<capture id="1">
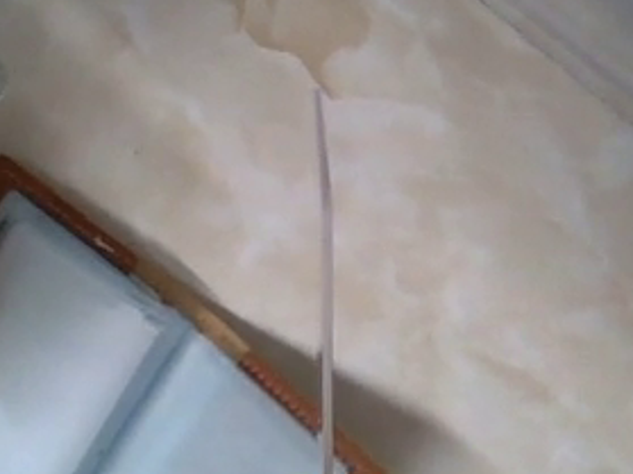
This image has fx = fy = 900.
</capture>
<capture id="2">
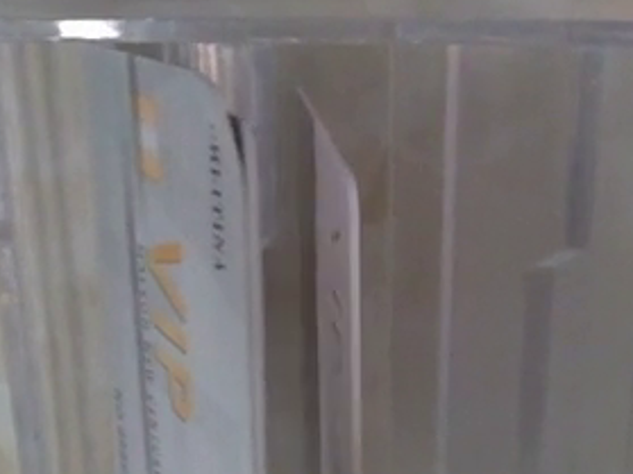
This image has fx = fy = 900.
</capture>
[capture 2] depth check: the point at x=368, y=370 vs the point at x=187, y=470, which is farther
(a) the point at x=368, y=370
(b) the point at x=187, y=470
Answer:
a
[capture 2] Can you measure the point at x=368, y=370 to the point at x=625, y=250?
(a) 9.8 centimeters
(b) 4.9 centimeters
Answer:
b
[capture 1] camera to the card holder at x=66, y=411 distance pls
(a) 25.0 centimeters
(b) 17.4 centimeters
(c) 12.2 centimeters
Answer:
a
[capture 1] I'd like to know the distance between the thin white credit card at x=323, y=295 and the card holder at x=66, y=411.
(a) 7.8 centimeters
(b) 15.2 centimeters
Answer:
a
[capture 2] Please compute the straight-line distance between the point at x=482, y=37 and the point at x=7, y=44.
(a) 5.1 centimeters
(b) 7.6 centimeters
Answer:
b
